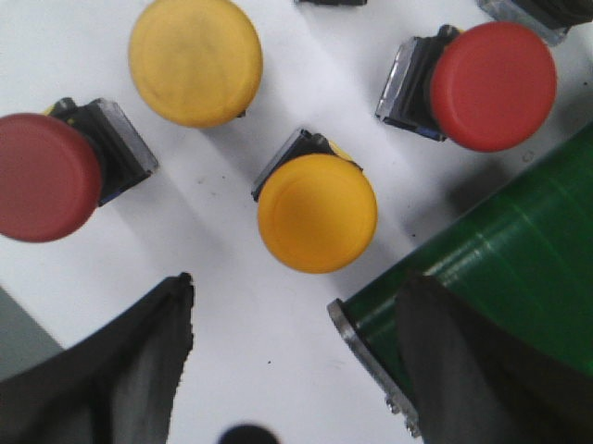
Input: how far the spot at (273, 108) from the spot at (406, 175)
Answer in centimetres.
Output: 7.1 cm
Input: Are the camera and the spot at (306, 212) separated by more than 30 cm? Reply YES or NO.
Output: NO
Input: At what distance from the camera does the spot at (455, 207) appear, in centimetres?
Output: 22.3 cm
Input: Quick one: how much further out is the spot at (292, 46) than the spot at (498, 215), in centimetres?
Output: 4.6 cm
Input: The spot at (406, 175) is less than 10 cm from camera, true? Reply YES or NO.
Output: NO
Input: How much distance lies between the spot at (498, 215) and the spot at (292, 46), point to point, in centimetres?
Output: 11.2 cm
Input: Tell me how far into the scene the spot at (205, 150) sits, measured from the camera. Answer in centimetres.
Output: 20.9 cm
